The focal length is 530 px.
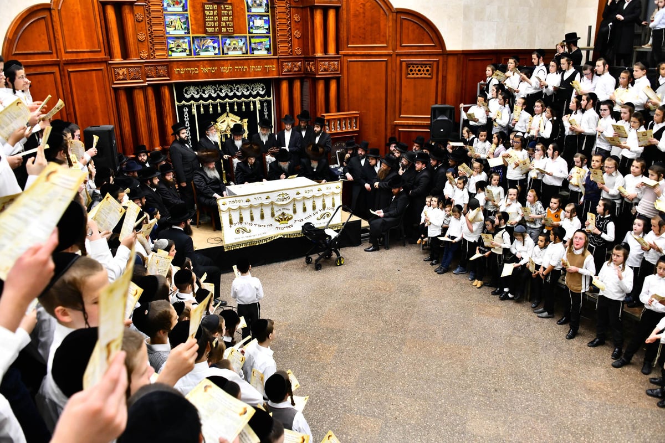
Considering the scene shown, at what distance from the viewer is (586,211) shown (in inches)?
334

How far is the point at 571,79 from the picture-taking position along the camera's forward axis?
1017 centimetres

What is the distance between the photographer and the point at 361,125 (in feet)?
44.6

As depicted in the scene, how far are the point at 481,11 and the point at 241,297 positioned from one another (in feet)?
31.3

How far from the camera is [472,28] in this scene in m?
12.6

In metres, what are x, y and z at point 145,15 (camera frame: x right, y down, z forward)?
(-3.91, -4.32, 11.06)

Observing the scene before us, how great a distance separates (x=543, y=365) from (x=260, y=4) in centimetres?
997

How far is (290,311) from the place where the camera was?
26.8 feet

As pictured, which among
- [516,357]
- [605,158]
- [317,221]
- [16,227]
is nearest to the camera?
[16,227]

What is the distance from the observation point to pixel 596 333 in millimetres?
7207

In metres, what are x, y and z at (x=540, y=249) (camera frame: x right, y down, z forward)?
(3.09, 0.42, 7.88)

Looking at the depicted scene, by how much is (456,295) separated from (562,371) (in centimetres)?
238

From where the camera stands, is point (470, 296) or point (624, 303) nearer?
point (624, 303)

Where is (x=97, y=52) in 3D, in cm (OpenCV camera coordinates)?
(-466, -334, 1047)

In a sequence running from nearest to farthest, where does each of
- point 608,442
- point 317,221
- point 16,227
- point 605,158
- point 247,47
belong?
point 16,227
point 608,442
point 605,158
point 317,221
point 247,47

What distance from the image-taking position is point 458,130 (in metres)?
13.2

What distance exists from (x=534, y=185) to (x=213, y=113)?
24.9ft

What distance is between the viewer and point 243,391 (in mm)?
3730

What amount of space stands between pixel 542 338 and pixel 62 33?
988 cm

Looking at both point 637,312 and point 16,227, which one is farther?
point 637,312

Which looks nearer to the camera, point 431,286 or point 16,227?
point 16,227

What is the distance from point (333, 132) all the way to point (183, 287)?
8.11m

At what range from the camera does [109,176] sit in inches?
302
